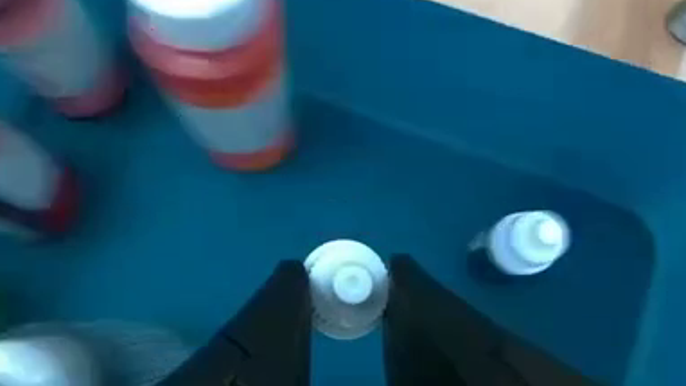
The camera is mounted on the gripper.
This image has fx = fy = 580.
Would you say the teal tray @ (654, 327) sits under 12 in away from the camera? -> Yes
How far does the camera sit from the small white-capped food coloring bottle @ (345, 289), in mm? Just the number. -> 97
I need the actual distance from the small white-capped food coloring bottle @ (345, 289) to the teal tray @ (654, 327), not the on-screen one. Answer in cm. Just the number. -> 14.6
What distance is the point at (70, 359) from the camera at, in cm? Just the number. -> 12.2
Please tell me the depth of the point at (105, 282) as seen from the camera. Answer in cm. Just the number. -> 20.3
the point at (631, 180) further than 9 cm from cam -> Yes
